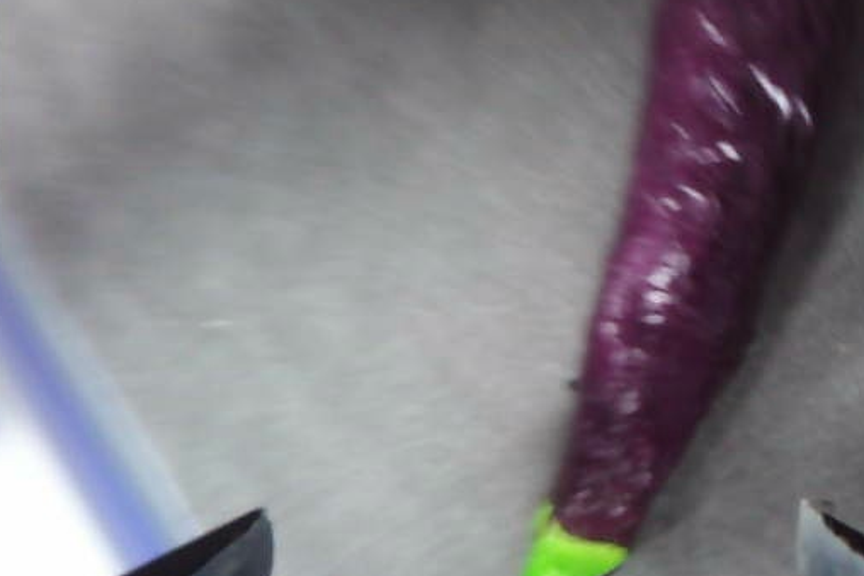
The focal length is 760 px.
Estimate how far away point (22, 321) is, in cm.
23.5
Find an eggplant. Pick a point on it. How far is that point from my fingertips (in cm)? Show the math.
Where the fingertips would meet: pixel (545, 529), depth: about 13.4 cm
Eggplant: pixel (704, 233), depth: about 15.1 cm
Forward = object depth - fingertip depth = 15.1 - 13.4 = 1.7 cm
Right of the fingertips: about 3.1 cm
Down from the fingertips: about -5.5 cm
Total distance = sqrt(forward^2 + right^2 + down^2) = sqrt(1.7^2 + 3.1^2 + (-5.5)^2) = 6.5 cm
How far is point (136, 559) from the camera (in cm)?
23.1
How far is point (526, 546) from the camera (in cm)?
19.7
